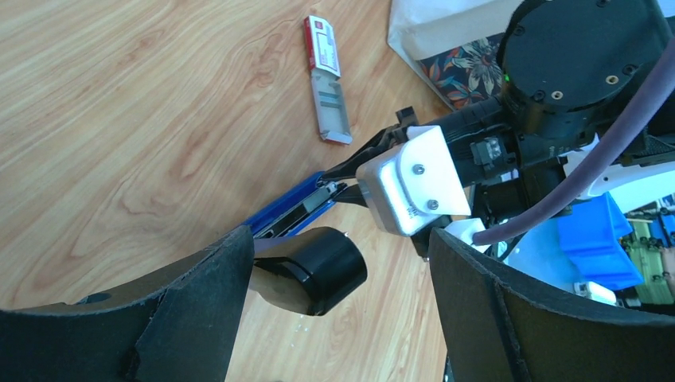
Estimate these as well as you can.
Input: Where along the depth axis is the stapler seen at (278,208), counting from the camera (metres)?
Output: about 0.292 m
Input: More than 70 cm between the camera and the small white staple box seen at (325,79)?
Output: no
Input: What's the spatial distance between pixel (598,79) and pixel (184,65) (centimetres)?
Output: about 28.5 cm
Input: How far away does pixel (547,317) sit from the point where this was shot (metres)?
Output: about 0.065 m
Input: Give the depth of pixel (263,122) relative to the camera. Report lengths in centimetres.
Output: about 32.4 cm
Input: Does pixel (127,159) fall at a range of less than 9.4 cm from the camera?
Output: no
